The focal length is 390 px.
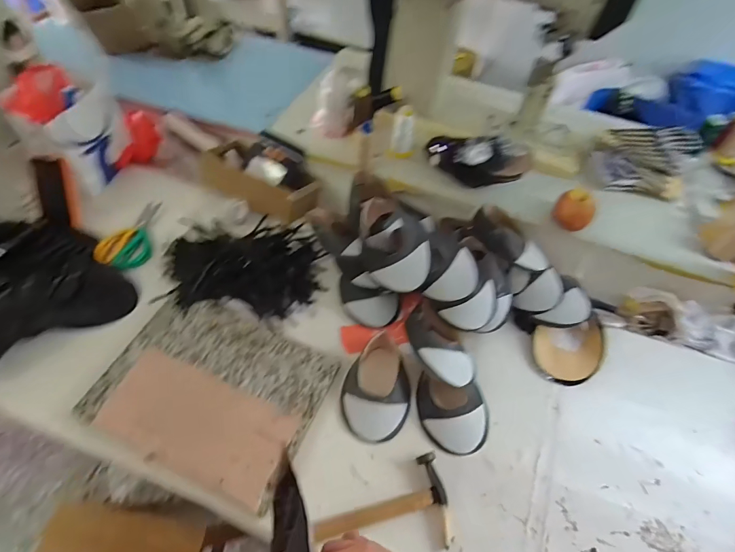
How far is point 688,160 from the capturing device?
103.2 cm

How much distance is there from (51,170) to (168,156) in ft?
0.87

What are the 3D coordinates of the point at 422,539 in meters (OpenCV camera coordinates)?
(0.091, 0.431, 0.638)

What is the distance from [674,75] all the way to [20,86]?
280.1 centimetres

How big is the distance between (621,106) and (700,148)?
488mm

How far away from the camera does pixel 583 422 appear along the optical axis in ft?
2.41

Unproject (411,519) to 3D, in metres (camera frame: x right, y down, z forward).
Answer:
(0.074, 0.409, 0.656)

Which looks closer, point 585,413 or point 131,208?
point 585,413

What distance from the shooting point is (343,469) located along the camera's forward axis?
2.161 ft

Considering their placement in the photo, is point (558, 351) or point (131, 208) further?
point (131, 208)

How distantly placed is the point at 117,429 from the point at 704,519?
1.03 metres

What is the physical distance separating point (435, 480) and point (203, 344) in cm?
49.0

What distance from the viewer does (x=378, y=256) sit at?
0.79m

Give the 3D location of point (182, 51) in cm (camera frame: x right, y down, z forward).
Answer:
(-59.6, -72.3, 125.5)

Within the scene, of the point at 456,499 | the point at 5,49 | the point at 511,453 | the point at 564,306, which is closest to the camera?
the point at 456,499

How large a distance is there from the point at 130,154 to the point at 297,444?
2.948 ft

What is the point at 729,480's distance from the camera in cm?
71.2

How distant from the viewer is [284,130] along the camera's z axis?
1068mm

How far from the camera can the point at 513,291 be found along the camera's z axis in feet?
2.71

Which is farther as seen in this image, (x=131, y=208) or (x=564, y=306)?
(x=131, y=208)

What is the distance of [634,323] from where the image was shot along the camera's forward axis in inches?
35.49

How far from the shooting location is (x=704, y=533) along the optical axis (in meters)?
0.66

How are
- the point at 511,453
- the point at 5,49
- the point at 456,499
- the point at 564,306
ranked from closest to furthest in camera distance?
the point at 456,499
the point at 511,453
the point at 564,306
the point at 5,49
